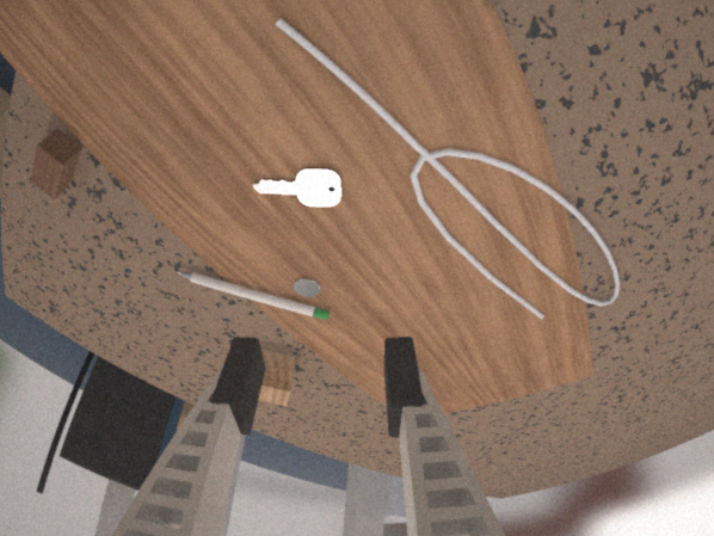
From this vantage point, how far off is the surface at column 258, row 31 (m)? Estimated at 0.138 m.
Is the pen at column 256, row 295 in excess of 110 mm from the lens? yes
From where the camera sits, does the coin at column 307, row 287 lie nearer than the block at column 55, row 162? no
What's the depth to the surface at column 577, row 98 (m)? The surface at column 577, row 98 sits about 0.145 m away.
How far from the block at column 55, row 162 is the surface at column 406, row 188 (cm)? My estimate is 20.7 cm.
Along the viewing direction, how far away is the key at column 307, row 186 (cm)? Somewhere near 19.3 cm.
